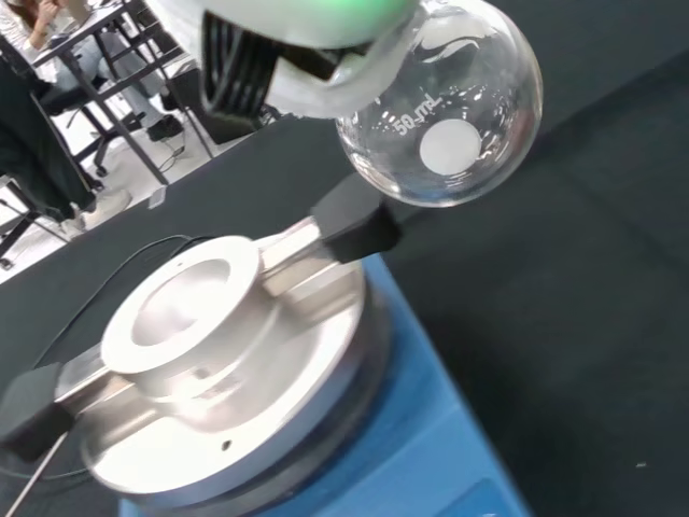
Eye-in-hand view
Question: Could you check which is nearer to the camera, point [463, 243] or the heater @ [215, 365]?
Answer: The heater @ [215, 365]

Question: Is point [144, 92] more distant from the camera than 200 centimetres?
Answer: Yes

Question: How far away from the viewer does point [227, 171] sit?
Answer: Around 70.2 centimetres

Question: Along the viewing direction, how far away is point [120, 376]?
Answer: Around 26.2 centimetres

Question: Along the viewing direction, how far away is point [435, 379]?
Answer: Around 25.8 centimetres

